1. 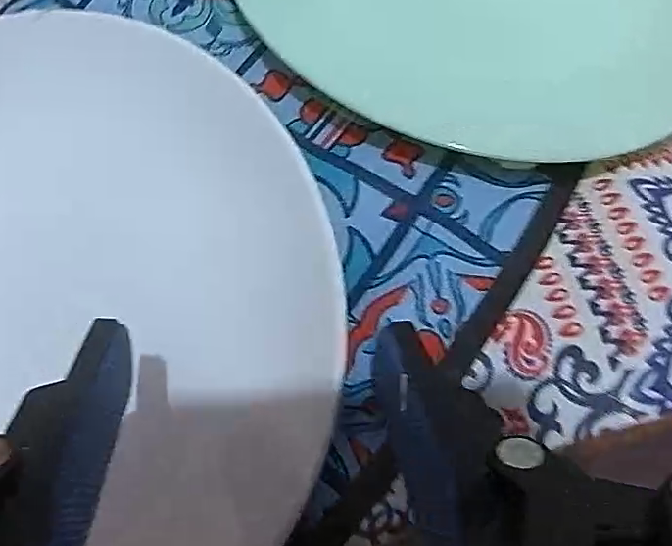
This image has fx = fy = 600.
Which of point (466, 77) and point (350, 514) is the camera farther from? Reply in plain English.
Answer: Farther: point (466, 77)
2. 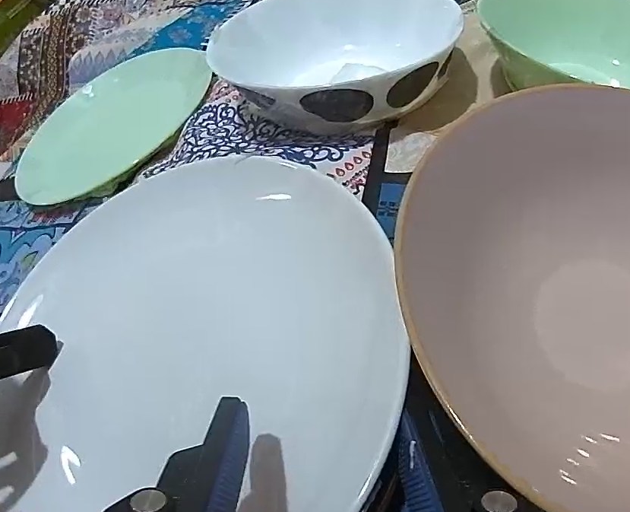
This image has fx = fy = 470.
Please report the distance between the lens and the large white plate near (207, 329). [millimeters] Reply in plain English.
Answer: Looks like 165 mm.
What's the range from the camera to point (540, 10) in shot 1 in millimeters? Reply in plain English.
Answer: Maybe 167 mm.
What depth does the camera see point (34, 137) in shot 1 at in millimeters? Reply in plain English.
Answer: Roughly 154 mm.
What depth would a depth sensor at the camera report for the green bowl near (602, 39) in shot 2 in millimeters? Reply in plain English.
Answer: Maybe 235 mm.
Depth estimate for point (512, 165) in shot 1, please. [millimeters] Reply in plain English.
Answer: 153 mm from the camera.
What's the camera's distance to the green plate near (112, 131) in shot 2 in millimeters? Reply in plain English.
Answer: Maybe 342 mm.
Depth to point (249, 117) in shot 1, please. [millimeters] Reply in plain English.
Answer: It's 145 mm away.
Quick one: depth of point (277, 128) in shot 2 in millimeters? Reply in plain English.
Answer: Estimated at 255 mm.
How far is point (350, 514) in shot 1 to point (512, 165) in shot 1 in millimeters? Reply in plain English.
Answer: ~95 mm
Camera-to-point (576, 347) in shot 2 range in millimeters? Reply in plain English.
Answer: Roughly 140 mm.
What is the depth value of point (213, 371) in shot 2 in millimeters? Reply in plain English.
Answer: It's about 153 mm away.
